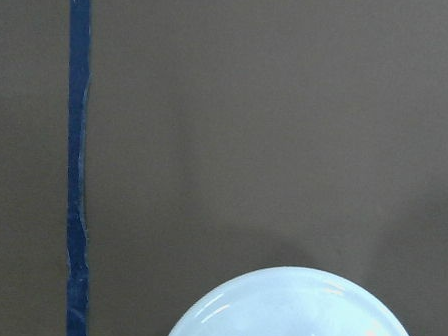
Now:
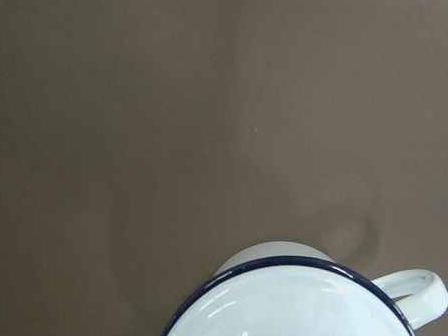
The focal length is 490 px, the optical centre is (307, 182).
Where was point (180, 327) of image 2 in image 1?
moved
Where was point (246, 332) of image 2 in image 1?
moved
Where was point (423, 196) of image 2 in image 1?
out of view
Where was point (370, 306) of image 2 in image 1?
moved
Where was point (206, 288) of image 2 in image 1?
moved
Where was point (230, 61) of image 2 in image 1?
[447, 90]
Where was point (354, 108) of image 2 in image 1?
out of view
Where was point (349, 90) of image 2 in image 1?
out of view
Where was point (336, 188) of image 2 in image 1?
out of view
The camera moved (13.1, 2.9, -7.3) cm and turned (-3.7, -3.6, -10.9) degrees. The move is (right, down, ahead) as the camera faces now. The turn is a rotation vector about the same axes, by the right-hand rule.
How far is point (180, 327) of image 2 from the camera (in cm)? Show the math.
In image 1: it moved, so can't triangulate
Depth by eye ≈ 15.4 cm
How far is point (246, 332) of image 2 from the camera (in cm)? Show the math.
In image 1: it moved, so can't triangulate
Depth by eye ≈ 15.1 cm
